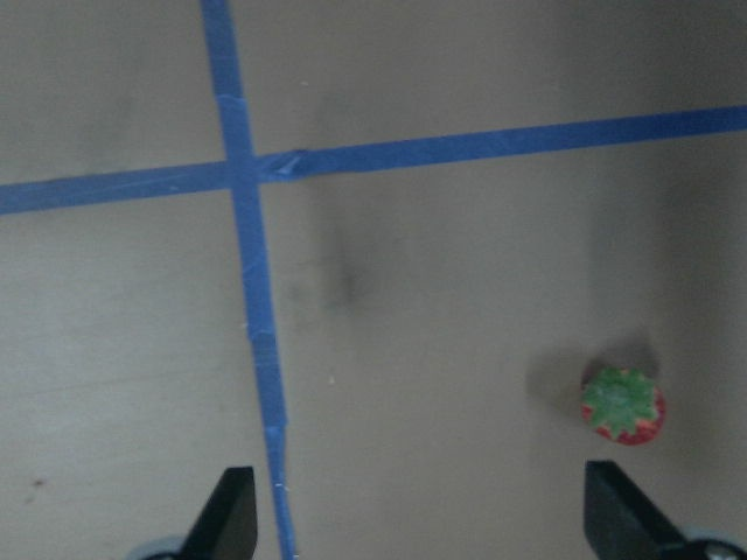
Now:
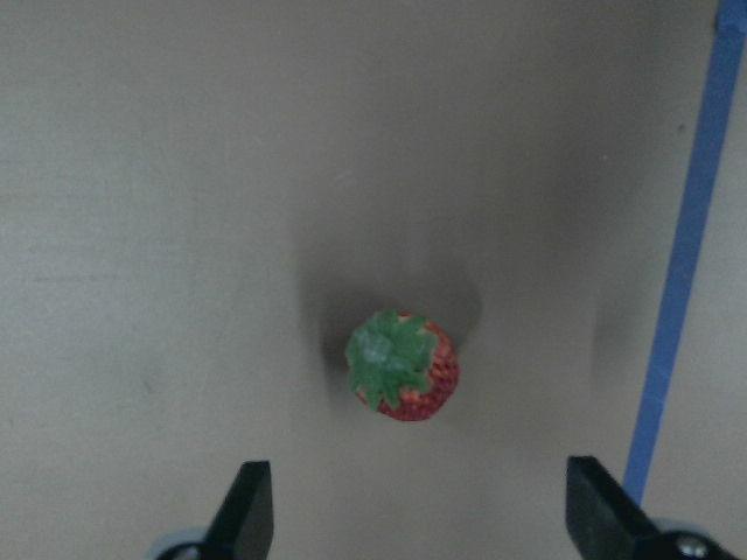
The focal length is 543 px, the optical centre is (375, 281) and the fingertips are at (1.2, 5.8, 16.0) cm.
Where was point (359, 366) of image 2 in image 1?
[604, 408]
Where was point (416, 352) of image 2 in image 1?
[644, 394]
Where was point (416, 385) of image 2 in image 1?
[648, 416]
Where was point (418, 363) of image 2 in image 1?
[648, 401]
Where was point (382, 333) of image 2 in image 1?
[617, 382]
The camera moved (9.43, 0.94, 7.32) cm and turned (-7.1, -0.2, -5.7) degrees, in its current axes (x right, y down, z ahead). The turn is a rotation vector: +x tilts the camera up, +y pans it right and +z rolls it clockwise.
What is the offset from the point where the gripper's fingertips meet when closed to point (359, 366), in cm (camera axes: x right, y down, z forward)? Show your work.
Same point in image 1: (604, 408)
Lens distortion: small
Without the rotation = (604, 408) rotated by (7.1, 0.2, 5.7) degrees = (591, 360)
Parallax in x = 591 - 359 = 232 px
Pixels from centre = 591 - 375 = 216 px
Depth = (focal length * move right - pixels from centre * move ahead) / parallax = (543 * 9.43 - 216 * 7.32) / 232 = (5120.49 - 1581.12) / 232 = 3539.37 / 232 = 15.3 cm
Right of the camera = (x - centre x) * depth / focal length = (359 - 375) * 15.3 / 543 = -0.5 cm
Down from the camera = (y - centre y) * depth / focal length = (366 - 281) * 15.3 / 543 = 2.4 cm
From the fingertips = (right, down, depth) - fingertips = (-0.5, 2.4, 15.3) - (1.2, 5.8, 16.0) = (-1.7, -3.4, -0.7) cm
Is that point where the fingertips would close? no
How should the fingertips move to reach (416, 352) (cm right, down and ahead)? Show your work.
Same point in image 1: (644, 394)
Lens distortion: small
Without the rotation = (644, 394) rotated by (7.1, 0.2, 5.7) degrees = (632, 351)
Parallax in x = 632 - 416 = 216 px
Pixels from centre = 632 - 375 = 257 px
Depth = (focal length * move right - pixels from centre * move ahead) / parallax = (543 * 9.43 - 257 * 7.32) / 216 = (5120.49 - 1881.24) / 216 = 3239.25 / 216 = 15.0 cm
Right of the camera = (x - centre x) * depth / focal length = (416 - 375) * 15.0 / 543 = 1.1 cm
Down from the camera = (y - centre y) * depth / focal length = (352 - 281) * 15.0 / 543 = 2.0 cm
From the fingertips = (right, down, depth) - fingertips = (1.1, 2.0, 15.0) - (1.2, 5.8, 16.0) = (-0.1, -3.8, -1.0) cm
Is that point where the fingertips would close? no
